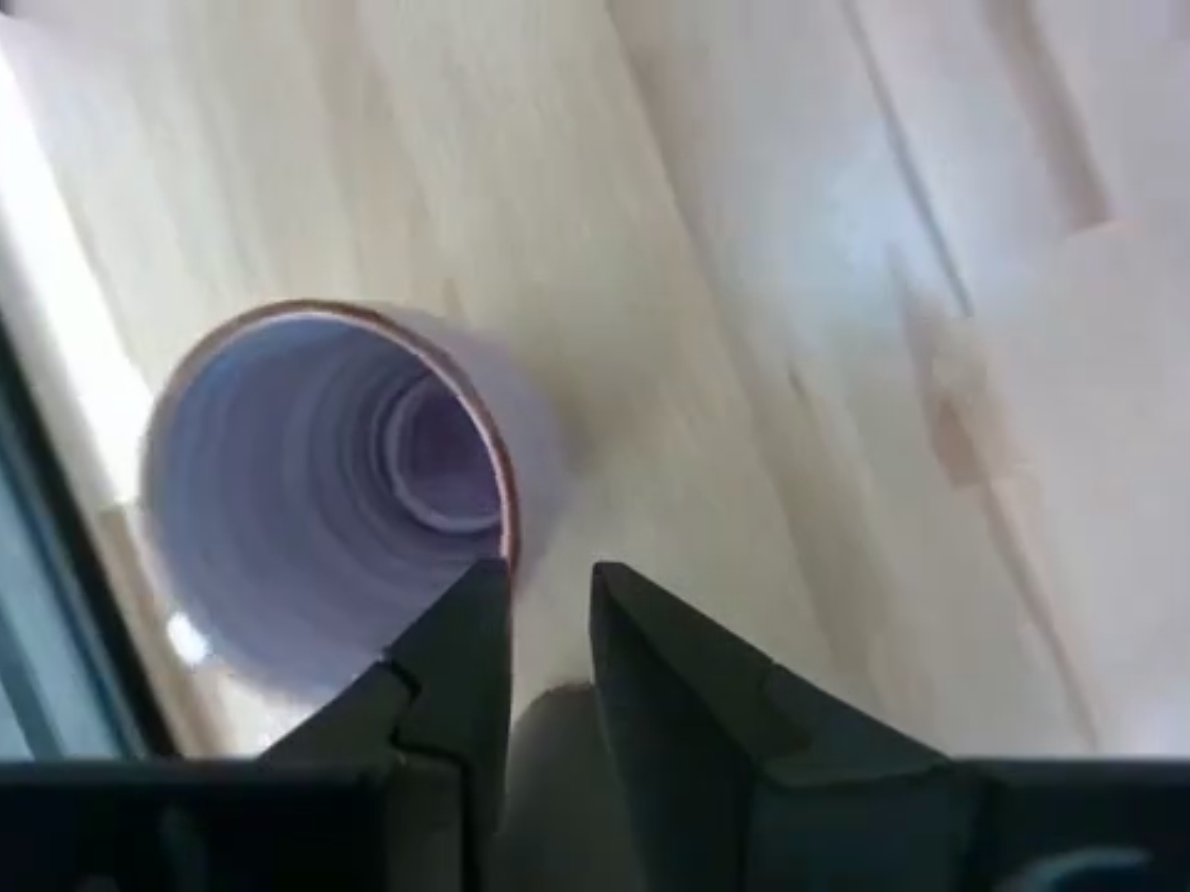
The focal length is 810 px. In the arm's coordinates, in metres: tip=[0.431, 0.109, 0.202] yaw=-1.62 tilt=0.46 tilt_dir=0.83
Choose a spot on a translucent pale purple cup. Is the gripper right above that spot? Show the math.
Translucent pale purple cup: pixel (353, 469)
Where the gripper would land: (684, 489)
Gap right in the image ≈ -0.091 m
Gap up in the image ≈ 0.008 m
Image right, in the arm's axes = (cos(yaw), sin(yaw)) = (cos(-1.62), sin(-1.62)) = (-0.049, -0.999)
Image up, in the arm's axes = (-sin(yaw), cos(yaw)) = (0.999, -0.049)
Move = gap right × image right + gap up × image up = -0.091 × (-0.049, -0.999) + 0.008 × (0.999, -0.049) = (0.012, 0.091) m
New position = tip + move = (0.431, 0.109) + (0.012, 0.091) = (0.443, 0.200) m
Distance to move = √(0.012² + 0.091²) = 0.092 m
Lined up (within 0.02 m)? 0.092 ≥ 0.02, so no
